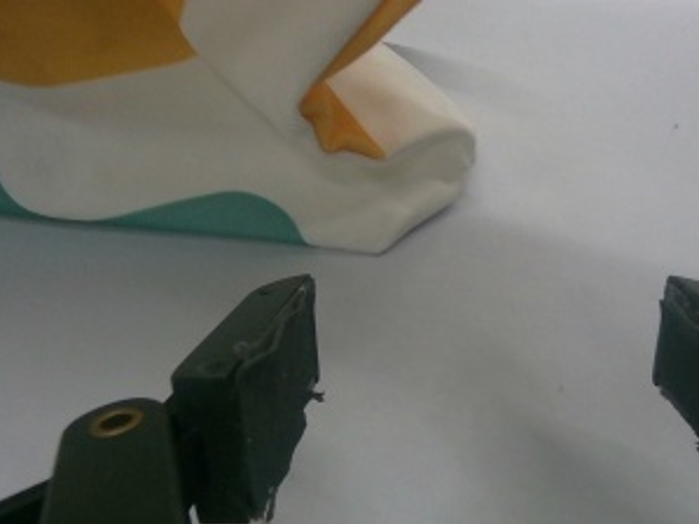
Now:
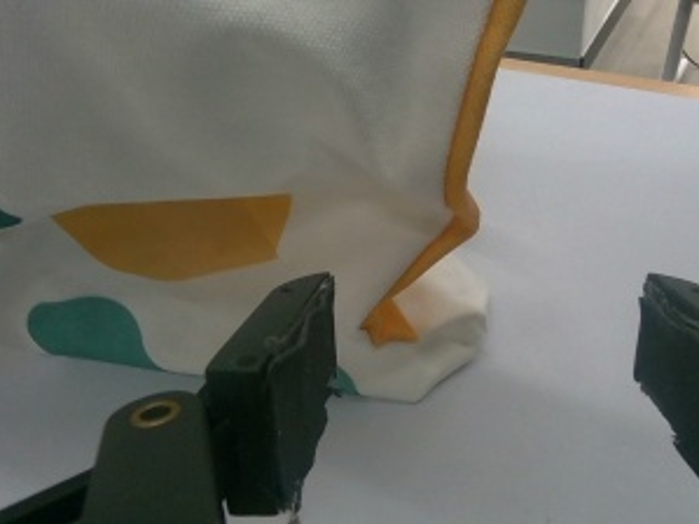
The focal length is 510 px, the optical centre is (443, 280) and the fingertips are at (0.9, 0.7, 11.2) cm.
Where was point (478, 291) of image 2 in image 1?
[461, 121]
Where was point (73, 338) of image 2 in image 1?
out of view
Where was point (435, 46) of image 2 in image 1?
out of view
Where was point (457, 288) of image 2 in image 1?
[431, 103]
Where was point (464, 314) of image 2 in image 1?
[446, 129]
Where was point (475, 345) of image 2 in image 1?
[459, 182]
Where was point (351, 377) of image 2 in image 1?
[294, 220]
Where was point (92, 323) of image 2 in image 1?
out of view
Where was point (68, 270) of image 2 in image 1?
out of view
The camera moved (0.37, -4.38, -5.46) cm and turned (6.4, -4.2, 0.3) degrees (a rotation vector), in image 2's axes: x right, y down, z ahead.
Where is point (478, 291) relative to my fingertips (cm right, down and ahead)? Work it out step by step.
Match in image 1: (461, 121)
Lens distortion: small
Corrected for the turn = (461, 121) rotated by (-6.4, 4.2, -0.3) degrees = (497, 181)
Parallax in y = 181 - 291 = -110 px
Pixels from centre = 181 - 280 = -99 px
Depth = (focal length · move down - pixels from centre · move ahead) / parallax = (510 · (-4.38) - (-99) · (-5.46)) / (-110) = (-2233.8 - 540.54) / (-110) = -2774.34 / (-110) = 25.2 cm
Right of the camera = (x - centre x) · depth / focal length = (478 - 443) · 25.2 / 510 = 1.7 cm
Down from the camera = (y - centre y) · depth / focal length = (291 - 280) · 25.2 / 510 = 0.5 cm
From the fingertips = (right, down, depth) - fingertips = (1.7, 0.5, 25.2) - (0.9, 0.7, 11.2) = (0.8, -0.2, 14.0) cm
Is that point where the fingertips would close? no
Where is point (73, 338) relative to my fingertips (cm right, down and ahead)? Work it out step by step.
Match in image 1: out of view, so can't triangulate
Estimated depth ≈ 23.7 cm
Right of the camera ≈ -17.4 cm
Down from the camera ≈ 2.7 cm
From the fingertips = (right, down, depth) - fingertips = (-17.4, 2.7, 23.7) - (0.9, 0.7, 11.2) = (-18.3, 2.0, 12.5) cm
Is that point where the fingertips would close? no
